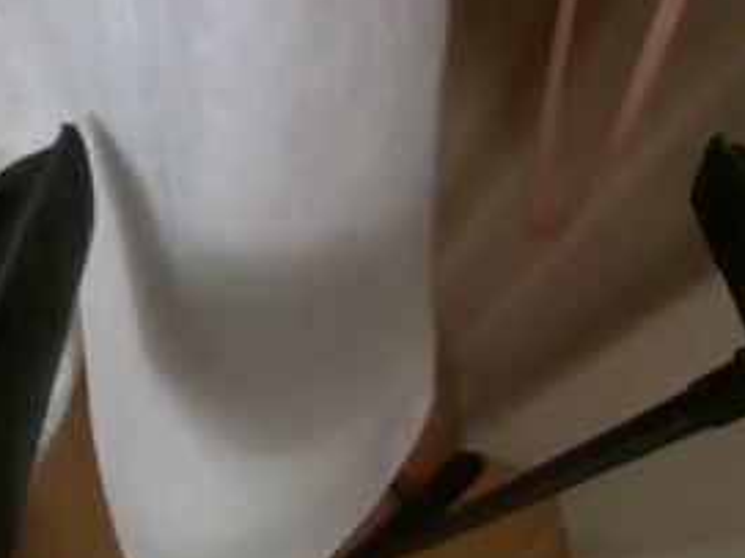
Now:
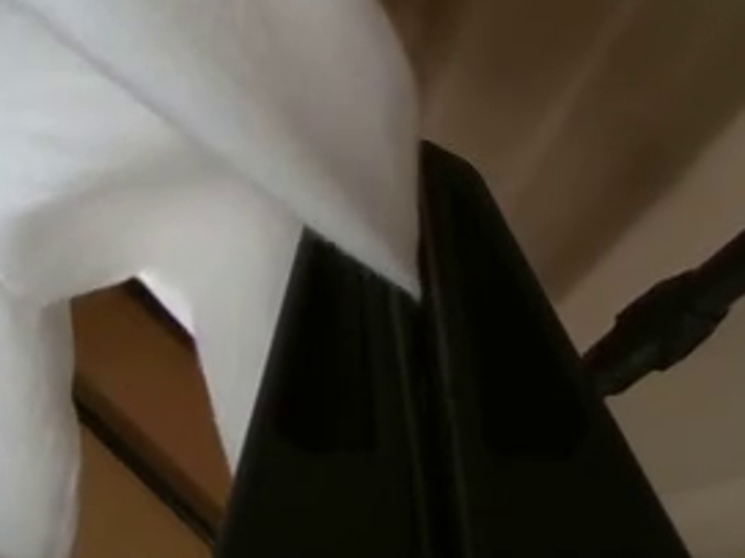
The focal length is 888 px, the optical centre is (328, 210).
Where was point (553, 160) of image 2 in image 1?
[651, 196]
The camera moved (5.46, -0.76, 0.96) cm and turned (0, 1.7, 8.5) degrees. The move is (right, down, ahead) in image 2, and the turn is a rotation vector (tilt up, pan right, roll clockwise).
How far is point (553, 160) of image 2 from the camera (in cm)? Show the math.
In image 1: (651, 196)
Lens distortion: small
Corrected for the turn = (651, 196) rotated by (0, -1.7, -8.5) degrees = (616, 151)
Shift in x = 616 - 553 = 63 px
Pixels from centre = 616 - 328 = 288 px
Depth = (focal length * move right - pixels from centre * move ahead) / shift = (888 * 5.46 - 288 * 0.96) / 63 = (4848.48 - 276.48) / 63 = 4572 / 63 = 72.6 cm
